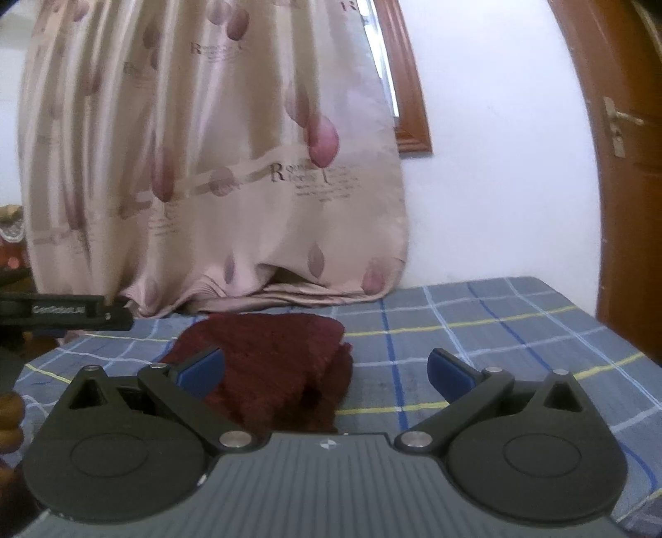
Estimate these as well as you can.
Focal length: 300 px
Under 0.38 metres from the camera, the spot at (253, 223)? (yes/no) No
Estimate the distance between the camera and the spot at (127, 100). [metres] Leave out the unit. 0.673
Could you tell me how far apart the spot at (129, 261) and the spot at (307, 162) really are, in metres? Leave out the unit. 0.626
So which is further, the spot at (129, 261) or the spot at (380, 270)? spot at (129, 261)
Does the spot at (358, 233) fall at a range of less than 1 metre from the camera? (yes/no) Yes
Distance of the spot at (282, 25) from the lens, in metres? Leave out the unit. 0.553
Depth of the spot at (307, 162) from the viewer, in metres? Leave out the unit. 0.651
